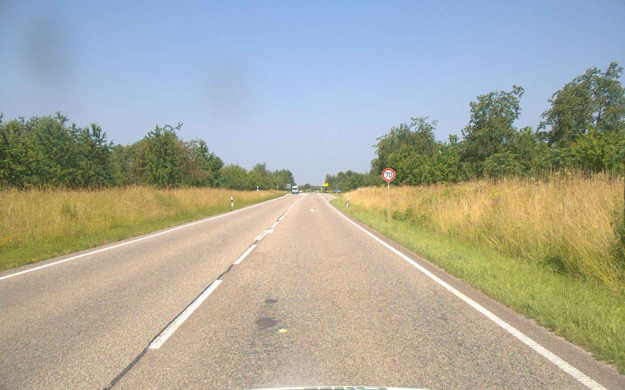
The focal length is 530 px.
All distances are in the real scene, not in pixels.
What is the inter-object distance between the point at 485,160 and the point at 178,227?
35.6 meters

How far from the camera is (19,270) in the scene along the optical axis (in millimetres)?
10310

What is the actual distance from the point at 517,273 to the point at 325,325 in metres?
4.51

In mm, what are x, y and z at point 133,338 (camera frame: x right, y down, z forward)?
(-1964, 1497, 5620)

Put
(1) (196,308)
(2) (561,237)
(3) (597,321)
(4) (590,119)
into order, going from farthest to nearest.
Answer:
(4) (590,119) > (2) (561,237) > (1) (196,308) > (3) (597,321)

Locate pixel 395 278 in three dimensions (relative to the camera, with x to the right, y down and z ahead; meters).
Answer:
(1.43, 1.49, 9.56)

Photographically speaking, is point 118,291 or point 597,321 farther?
point 118,291

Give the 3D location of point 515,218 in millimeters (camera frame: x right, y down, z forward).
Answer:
(4987, 646, 13277)

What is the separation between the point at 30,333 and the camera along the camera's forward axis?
5840 mm

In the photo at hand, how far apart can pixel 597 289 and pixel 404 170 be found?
6594 cm

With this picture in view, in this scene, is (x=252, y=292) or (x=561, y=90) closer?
(x=252, y=292)

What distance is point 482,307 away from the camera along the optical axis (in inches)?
281

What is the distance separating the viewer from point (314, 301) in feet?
24.8

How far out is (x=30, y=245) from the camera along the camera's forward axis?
45.5ft

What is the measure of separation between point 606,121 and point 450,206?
124ft

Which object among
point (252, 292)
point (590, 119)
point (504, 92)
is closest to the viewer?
point (252, 292)

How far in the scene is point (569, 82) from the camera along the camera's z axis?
170 feet

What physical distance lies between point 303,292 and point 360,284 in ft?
3.82

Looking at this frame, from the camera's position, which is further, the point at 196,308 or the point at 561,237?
the point at 561,237

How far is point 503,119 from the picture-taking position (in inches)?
1970

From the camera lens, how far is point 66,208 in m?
19.0

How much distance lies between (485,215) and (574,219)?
591cm

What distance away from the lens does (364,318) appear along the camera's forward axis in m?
6.50
